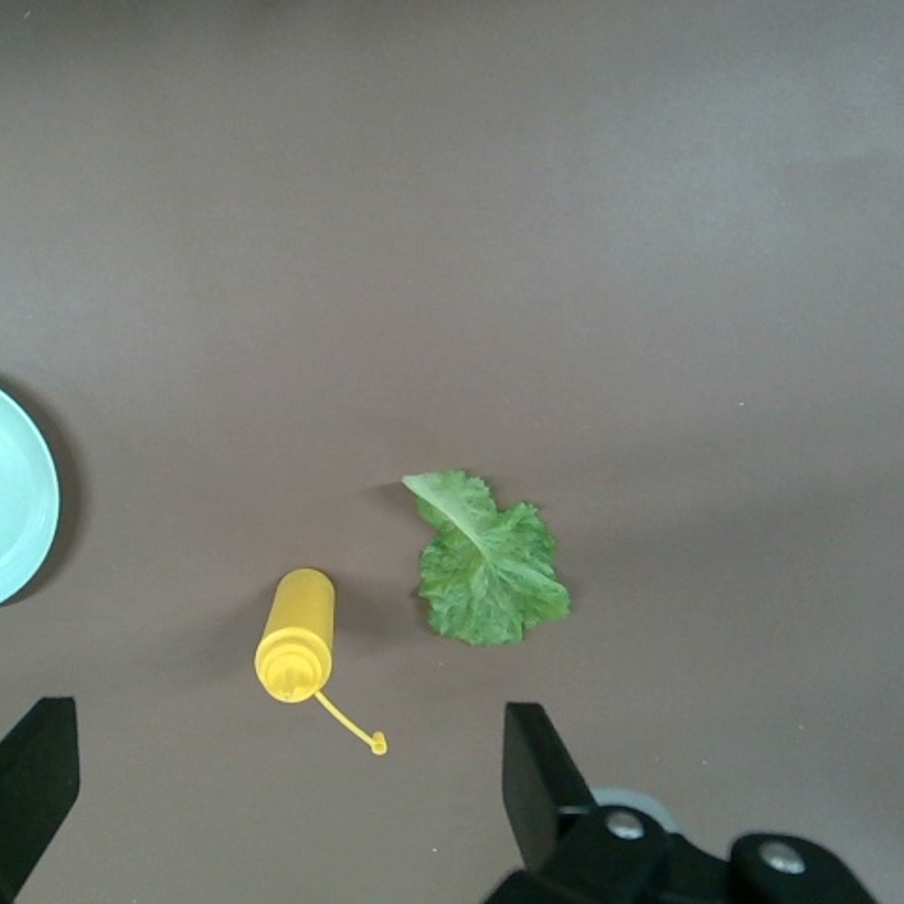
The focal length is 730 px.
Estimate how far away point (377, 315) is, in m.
0.56
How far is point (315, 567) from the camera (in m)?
0.59
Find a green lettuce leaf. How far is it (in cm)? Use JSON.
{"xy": [488, 584], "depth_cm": 57.1}
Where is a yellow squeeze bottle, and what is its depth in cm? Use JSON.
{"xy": [292, 660], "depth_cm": 44.1}
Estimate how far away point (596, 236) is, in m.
0.55
